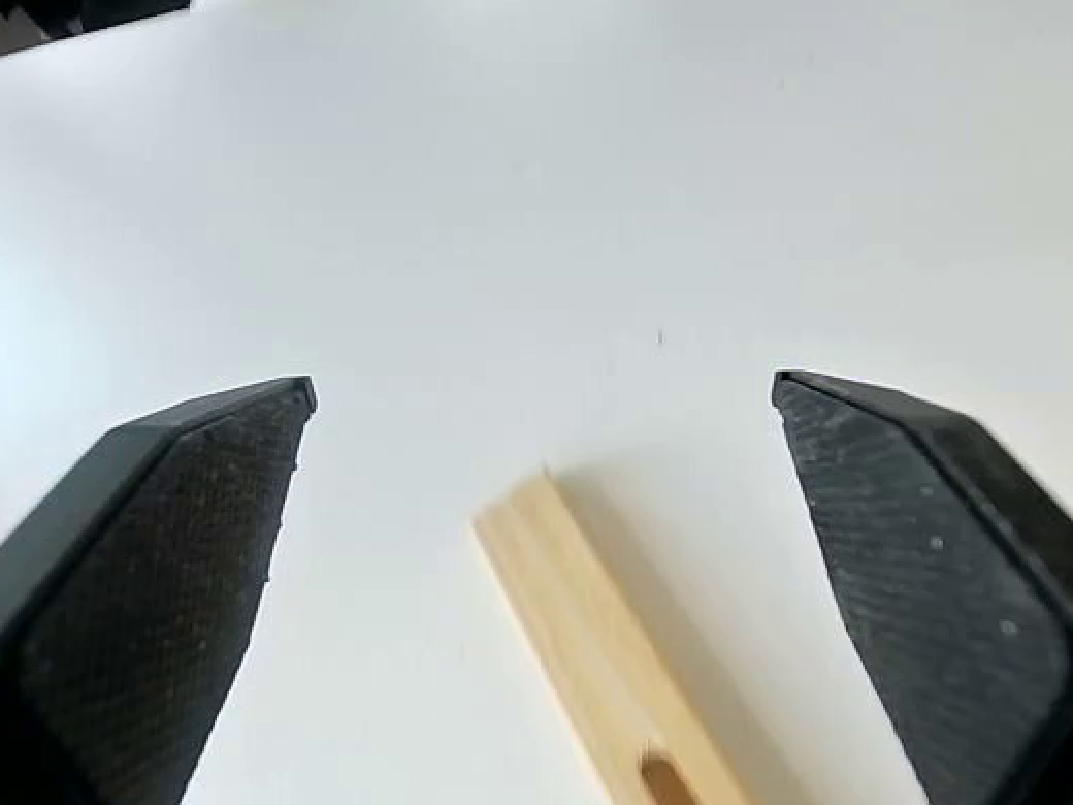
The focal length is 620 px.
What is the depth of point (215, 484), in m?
0.07
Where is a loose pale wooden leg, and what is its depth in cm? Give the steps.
Position in the image: (595, 642)
Opposite edges: (555, 692), (648, 636)
Size in pixels = sqrt((648 - 555)^2 + (692 - 636)^2) = 109 px
Physical size ≈ 3.4 cm
Depth = focal length * physical size / size in pixels = 620 * 3.4 / 109 = 19.3 cm
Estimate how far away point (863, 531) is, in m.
0.08
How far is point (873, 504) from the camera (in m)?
0.07
